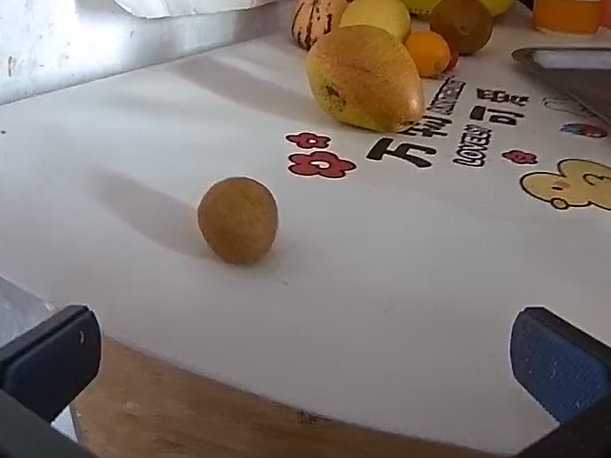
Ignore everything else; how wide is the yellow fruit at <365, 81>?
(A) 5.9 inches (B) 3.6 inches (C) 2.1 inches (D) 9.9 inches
C
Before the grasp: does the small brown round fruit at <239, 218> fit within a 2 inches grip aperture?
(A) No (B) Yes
B
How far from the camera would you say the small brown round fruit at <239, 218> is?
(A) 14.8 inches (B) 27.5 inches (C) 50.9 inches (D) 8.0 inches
D
